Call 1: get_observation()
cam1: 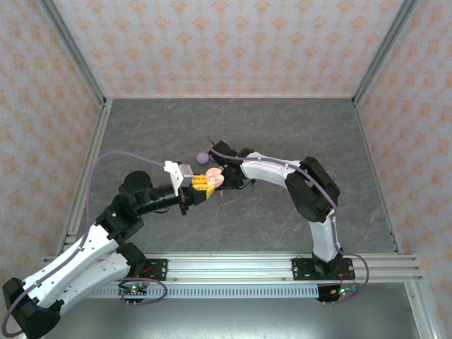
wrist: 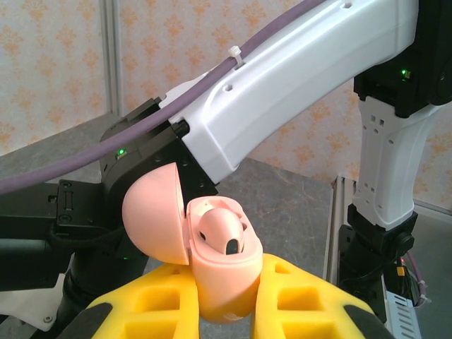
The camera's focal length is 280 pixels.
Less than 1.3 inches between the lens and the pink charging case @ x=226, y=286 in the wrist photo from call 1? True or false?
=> false
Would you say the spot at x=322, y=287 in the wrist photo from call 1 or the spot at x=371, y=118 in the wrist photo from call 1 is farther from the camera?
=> spot at x=371, y=118 in the wrist photo from call 1
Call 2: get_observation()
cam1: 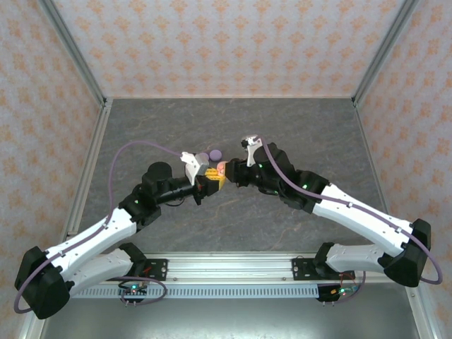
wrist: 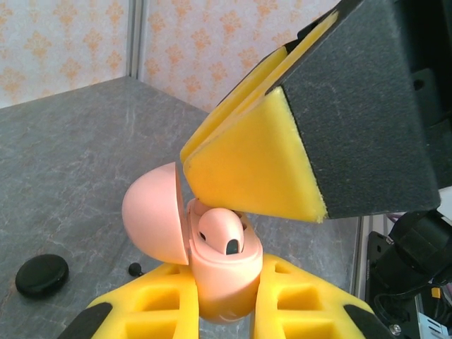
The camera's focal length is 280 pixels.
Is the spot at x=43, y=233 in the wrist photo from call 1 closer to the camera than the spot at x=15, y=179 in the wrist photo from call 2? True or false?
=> true
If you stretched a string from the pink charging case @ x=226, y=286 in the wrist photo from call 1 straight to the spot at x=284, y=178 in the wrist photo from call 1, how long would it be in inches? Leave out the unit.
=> 25.7
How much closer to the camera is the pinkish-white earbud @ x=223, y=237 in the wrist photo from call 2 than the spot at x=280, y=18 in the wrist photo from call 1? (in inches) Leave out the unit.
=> 4.4
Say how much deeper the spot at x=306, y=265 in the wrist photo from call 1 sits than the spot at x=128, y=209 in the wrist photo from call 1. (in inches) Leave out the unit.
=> 15.8
